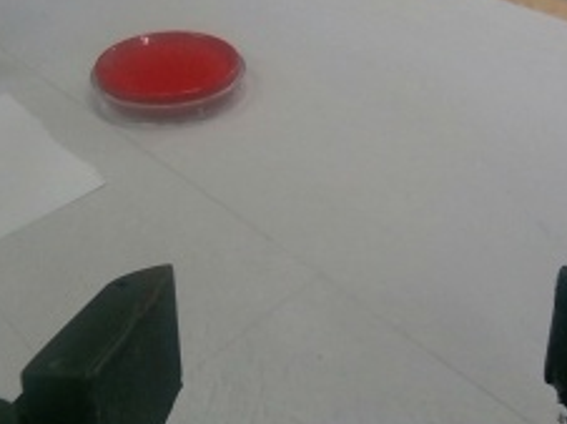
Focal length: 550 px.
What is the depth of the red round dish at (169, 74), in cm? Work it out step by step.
Real size: about 7.5 cm
Edges: (94, 72), (242, 72)
Size in pixels = 242 - 94 = 148 px
Depth = focal length * real size / size in pixels = 550 * 7.5 / 148 = 27.9 cm
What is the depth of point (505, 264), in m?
0.209
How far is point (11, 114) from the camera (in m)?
0.276
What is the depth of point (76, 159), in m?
0.250
